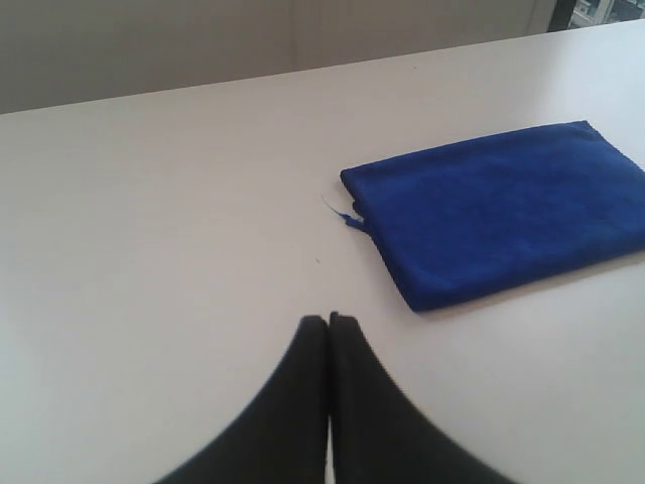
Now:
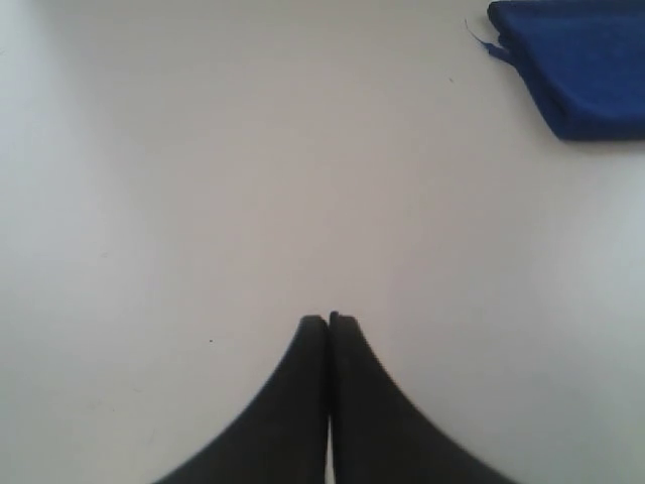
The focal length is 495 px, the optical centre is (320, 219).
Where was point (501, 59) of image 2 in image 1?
[357, 229]
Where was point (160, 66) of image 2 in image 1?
[42, 297]
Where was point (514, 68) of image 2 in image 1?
[369, 236]
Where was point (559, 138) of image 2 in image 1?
[412, 309]
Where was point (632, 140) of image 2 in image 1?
[470, 297]
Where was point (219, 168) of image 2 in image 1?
[113, 416]
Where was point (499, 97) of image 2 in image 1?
[359, 271]
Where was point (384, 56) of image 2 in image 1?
[257, 242]
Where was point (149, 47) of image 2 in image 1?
[28, 275]
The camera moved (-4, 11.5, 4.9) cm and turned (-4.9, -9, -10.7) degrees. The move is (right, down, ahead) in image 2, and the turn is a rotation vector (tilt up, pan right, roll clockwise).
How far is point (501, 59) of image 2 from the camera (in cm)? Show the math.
Same point in image 1: (357, 229)
Lens distortion: small
Without the rotation = (357, 229) rotated by (4.9, 9, 10.7) degrees = (438, 201)
Shift in y = 201 - 59 = 142 px
Pixels from centre = 201 - 219 = -18 px
Depth = (focal length * move down - pixels from centre * move ahead) / shift = (495 * 11.5 - (-18) * 4.9) / 142 = (5692.5 - (-88.2)) / 142 = 5780.7 / 142 = 40.7 cm
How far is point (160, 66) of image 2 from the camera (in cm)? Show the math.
Same point in image 1: (42, 297)
Lens distortion: small
Without the rotation = (42, 297) rotated by (4.9, 9, 10.7) degrees = (133, 208)
Shift in y = 208 - 66 = 142 px
Pixels from centre = 208 - 219 = -11 px
Depth = (focal length * move down - pixels from centre * move ahead) / shift = (495 * 11.5 - (-11) * 4.9) / 142 = (5692.5 - (-53.9)) / 142 = 5746.4 / 142 = 40.5 cm
